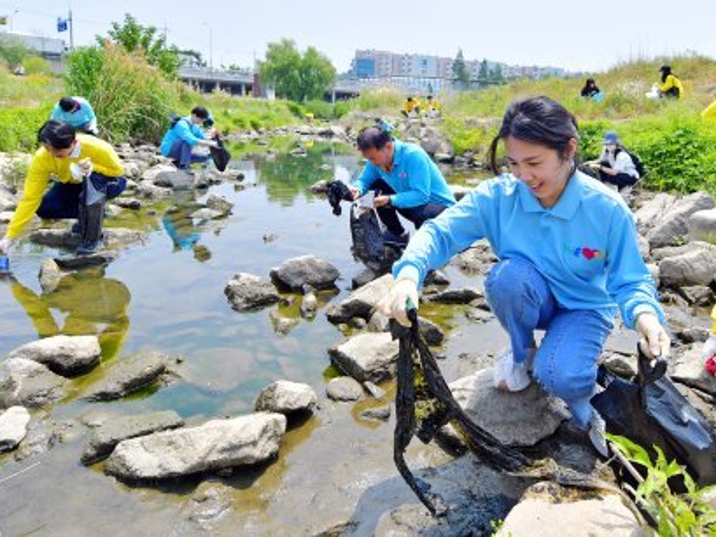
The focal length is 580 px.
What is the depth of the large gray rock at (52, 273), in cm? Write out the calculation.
Edge pixels: (63, 270), (42, 291)
Real size ≈ 22.9 cm
Size in pixels = sqrt((63 - 42)^2 + (291 - 270)^2) = 30 px
Depth = focal length * real size / size in pixels = 580 * 22.9 / 30 = 442.7 cm
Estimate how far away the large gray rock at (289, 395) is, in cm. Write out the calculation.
Edge pixels: (258, 395), (316, 403)
Real size ≈ 26.9 cm
Size in pixels = sqrt((316 - 258)^2 + (403 - 395)^2) = 59 px
Depth = focal length * real size / size in pixels = 580 * 26.9 / 59 = 264.4 cm
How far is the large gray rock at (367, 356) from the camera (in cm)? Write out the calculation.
Edge pixels: (328, 352), (398, 352)
Real size ≈ 37.3 cm
Size in pixels = 398 - 328 = 70 px
Depth = focal length * real size / size in pixels = 580 * 37.3 / 70 = 309.1 cm
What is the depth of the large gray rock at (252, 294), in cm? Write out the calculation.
Edge pixels: (224, 293), (279, 293)
Real size ≈ 39.4 cm
Size in pixels = 279 - 224 = 55 px
Depth = focal length * real size / size in pixels = 580 * 39.4 / 55 = 415.5 cm
